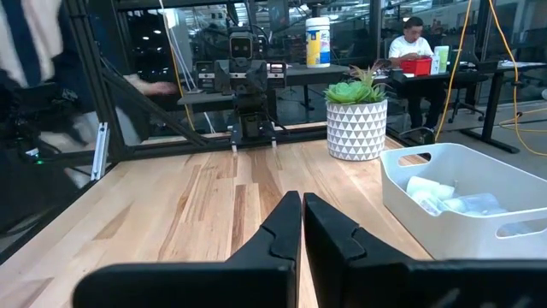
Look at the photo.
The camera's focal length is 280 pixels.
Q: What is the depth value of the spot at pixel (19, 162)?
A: 0.747 m
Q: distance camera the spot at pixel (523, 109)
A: 3.808 m
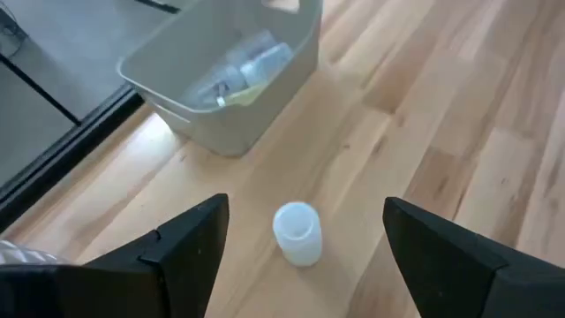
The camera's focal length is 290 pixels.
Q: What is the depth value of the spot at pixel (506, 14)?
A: 0.359 m
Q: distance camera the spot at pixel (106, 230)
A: 0.273 m
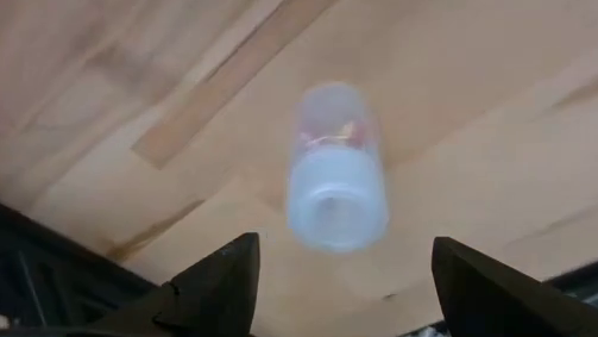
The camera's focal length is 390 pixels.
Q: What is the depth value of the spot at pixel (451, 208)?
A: 0.207 m
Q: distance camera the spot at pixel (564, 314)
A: 0.060 m
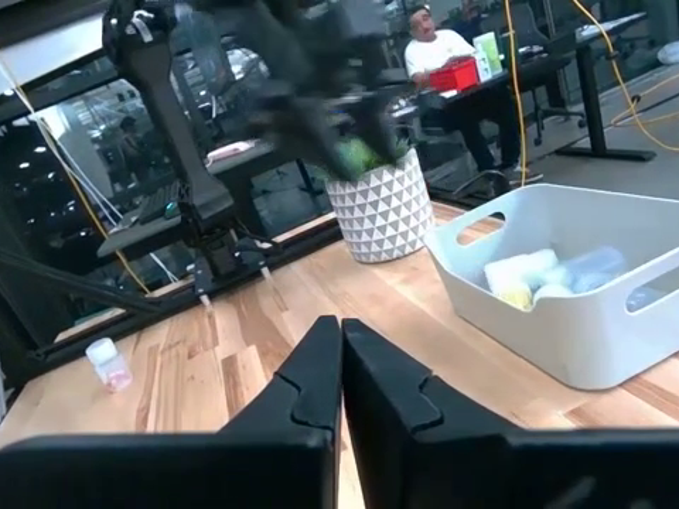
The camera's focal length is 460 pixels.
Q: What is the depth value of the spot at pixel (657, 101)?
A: 3.896 m
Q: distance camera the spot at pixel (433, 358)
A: 0.409 m
